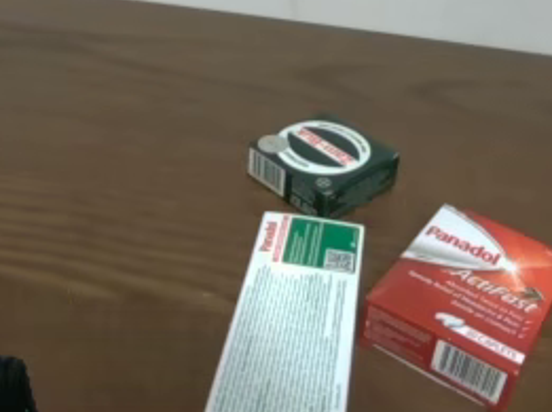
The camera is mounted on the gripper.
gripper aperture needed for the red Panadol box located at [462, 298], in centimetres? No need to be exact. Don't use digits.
Seven centimetres.
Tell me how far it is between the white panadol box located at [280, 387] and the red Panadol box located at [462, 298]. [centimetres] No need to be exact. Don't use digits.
Nine centimetres.
